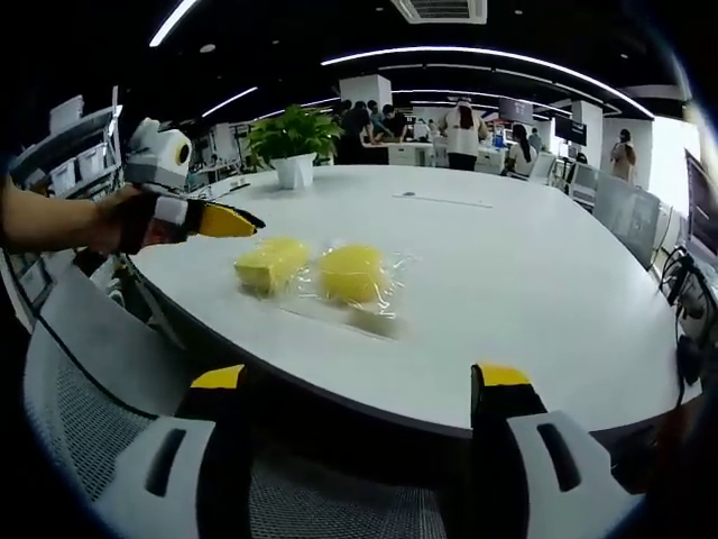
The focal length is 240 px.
What's farther from the viewpoint: point column 176, row 144 or point column 302, row 238?
=> Point column 302, row 238
Would you say point column 537, row 279 sits under 6.6 inches away from the camera? (yes/no)
=> No
camera to point column 318, row 345 distance pls
=> 9.0 inches
Which of these is closer to the viewer: point column 174, row 153 or point column 536, row 243?
=> Point column 174, row 153
